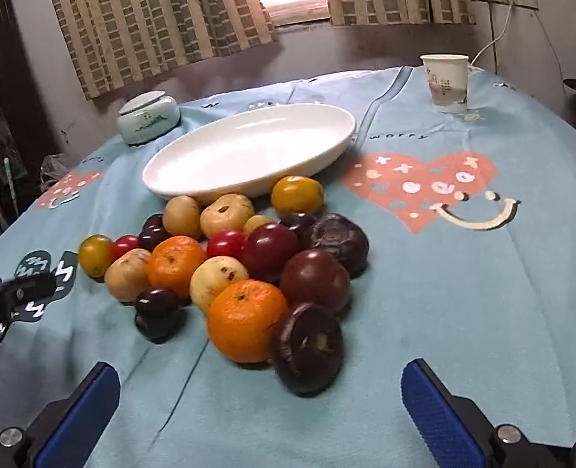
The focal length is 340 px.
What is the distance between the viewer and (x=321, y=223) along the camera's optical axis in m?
0.235

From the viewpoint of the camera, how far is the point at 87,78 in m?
1.185

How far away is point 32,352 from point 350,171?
344 millimetres

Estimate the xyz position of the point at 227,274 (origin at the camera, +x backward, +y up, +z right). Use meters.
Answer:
(-0.200, -0.024, -0.036)

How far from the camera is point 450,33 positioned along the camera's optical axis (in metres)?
0.932

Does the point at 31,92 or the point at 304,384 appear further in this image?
the point at 31,92

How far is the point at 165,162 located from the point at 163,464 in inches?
14.60

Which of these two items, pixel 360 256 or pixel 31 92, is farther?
pixel 31 92

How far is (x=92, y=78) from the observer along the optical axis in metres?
1.195

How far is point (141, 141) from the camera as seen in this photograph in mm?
636

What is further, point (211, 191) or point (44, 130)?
point (44, 130)

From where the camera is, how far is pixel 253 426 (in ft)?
0.479

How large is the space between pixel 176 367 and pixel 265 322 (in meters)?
0.069

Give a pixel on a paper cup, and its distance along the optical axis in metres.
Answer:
[446,84], 0.408 metres

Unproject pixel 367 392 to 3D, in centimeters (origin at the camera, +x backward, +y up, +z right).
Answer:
(-15.0, -7.7, 4.0)

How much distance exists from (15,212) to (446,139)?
6.418ft

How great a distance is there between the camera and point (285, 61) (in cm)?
113.6

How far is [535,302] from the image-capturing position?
0.528ft
